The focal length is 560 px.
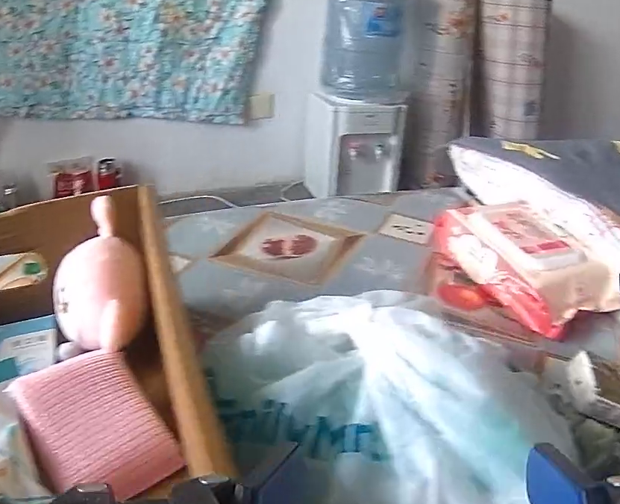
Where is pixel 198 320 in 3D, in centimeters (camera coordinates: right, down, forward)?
(-9.7, 5.7, 47.4)

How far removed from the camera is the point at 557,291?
1.471 ft

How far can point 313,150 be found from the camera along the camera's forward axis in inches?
74.09

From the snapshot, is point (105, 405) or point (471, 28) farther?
point (471, 28)

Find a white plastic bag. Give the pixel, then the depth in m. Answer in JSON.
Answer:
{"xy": [396, 412], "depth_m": 0.246}

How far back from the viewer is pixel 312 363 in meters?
0.28

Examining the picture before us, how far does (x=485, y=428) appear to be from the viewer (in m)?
0.23

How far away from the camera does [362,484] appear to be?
0.747 ft

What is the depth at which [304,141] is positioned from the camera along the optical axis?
1932 millimetres

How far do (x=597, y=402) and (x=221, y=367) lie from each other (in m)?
0.24

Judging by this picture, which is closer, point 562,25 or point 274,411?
point 274,411

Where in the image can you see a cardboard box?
(165,293)

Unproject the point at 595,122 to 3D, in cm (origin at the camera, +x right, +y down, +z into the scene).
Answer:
(116.2, -58.0, 208.5)

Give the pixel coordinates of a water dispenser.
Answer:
(365, 92)

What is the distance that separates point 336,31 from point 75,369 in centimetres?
151.1

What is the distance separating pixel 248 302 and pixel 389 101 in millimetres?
1337

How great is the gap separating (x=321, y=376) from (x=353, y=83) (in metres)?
1.53

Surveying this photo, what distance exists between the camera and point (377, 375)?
0.861 ft

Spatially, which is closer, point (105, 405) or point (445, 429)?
point (445, 429)

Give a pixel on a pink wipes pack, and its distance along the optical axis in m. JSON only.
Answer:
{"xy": [515, 255], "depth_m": 0.481}

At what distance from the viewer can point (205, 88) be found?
176.8 centimetres

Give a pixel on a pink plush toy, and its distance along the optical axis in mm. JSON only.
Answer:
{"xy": [101, 285], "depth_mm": 369}

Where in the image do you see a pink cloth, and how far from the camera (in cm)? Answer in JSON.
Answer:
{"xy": [94, 420], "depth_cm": 31.8}
